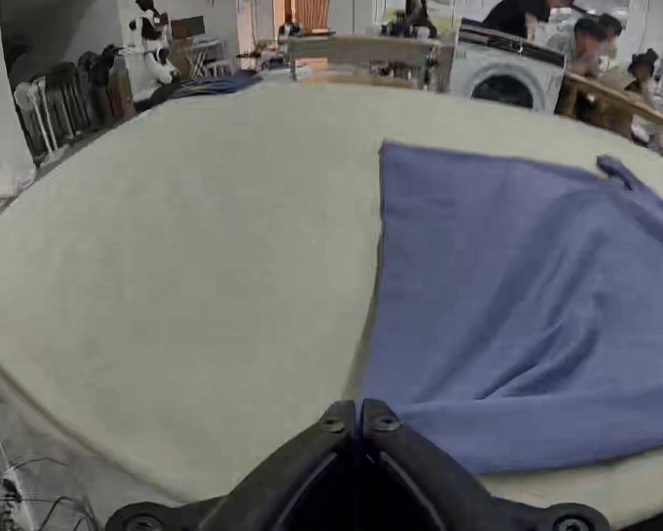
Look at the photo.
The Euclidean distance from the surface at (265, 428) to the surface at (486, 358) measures 16 cm.
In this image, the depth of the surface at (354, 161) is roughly 42 cm.
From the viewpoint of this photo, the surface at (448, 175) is 37 cm away.
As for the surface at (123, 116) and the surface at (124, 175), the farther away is the surface at (123, 116).
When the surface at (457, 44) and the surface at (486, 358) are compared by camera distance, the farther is the surface at (457, 44).
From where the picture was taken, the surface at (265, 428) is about 17 cm away.
